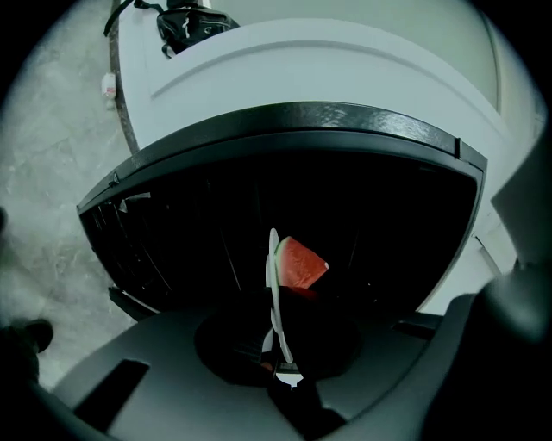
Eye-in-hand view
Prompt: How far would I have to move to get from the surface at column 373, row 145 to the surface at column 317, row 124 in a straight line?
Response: About 4.4 centimeters

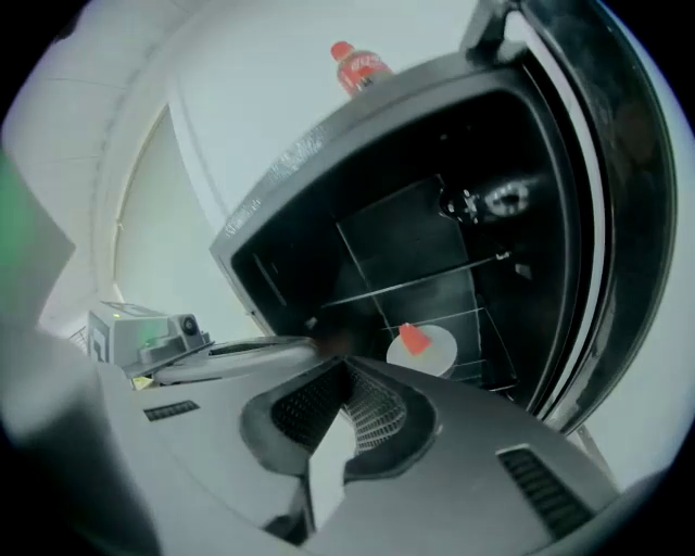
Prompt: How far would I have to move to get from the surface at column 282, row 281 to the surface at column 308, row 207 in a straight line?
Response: About 14.2 centimeters

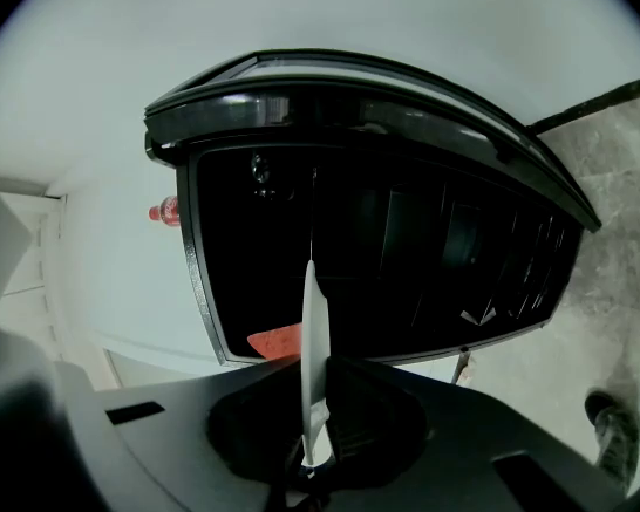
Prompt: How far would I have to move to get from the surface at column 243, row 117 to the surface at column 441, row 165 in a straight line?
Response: About 23.6 centimeters

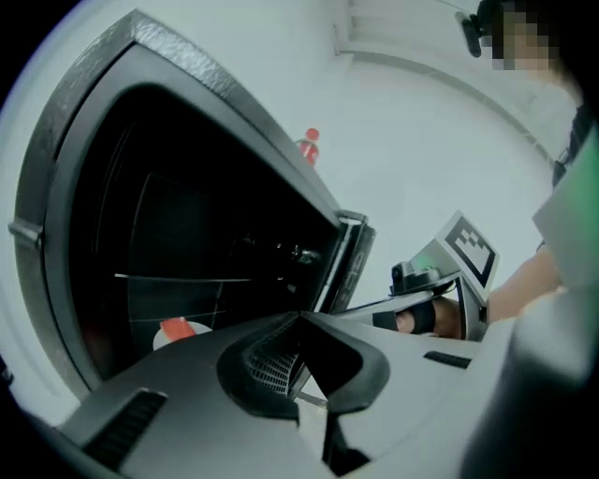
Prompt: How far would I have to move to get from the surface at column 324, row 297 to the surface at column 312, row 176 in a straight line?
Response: About 24.1 centimeters

